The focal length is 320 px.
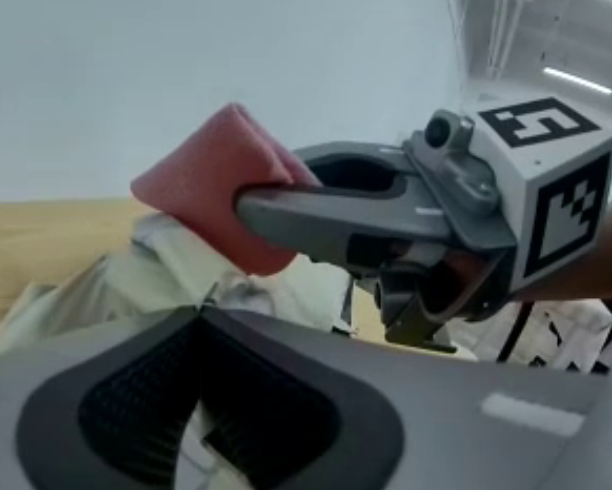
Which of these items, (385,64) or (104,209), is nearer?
(104,209)

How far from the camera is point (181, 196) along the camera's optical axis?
0.522 feet

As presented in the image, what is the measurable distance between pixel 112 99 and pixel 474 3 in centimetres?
368.7

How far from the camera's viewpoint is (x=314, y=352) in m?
0.089

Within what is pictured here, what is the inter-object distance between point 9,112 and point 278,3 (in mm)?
587

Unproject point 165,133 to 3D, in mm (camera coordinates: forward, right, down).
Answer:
(499, -245, -193)

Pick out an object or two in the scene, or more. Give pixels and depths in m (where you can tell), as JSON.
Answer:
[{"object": "cloth", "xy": [207, 173], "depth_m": 0.152}, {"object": "umbrella", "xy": [93, 299]}]

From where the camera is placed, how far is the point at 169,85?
1.478 feet

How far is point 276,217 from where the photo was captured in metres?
0.157

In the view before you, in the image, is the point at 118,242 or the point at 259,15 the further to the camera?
the point at 259,15

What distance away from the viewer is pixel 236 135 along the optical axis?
0.141 m

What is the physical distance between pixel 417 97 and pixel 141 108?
6.312ft

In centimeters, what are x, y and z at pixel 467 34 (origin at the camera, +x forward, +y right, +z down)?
(283.5, 181.9, -197.4)

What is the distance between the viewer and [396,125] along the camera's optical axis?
1.755 metres

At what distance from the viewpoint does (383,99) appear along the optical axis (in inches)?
55.49

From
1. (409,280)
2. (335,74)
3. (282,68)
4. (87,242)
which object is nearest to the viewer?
(409,280)

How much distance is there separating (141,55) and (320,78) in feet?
1.949

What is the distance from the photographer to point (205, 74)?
503mm
